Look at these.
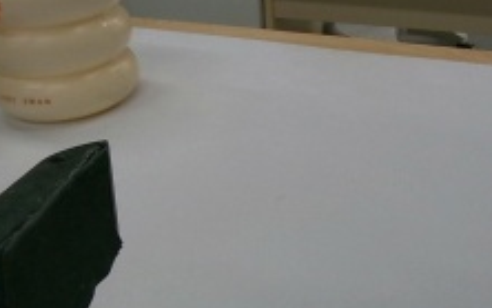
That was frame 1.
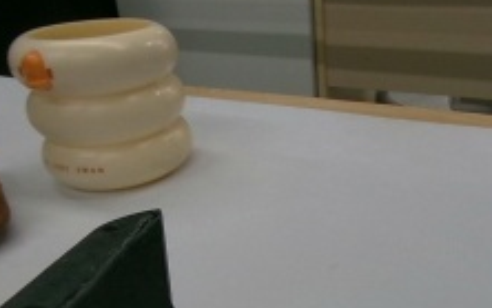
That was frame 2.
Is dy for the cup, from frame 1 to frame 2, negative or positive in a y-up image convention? negative
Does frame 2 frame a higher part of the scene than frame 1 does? yes
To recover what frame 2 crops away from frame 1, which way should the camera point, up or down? down
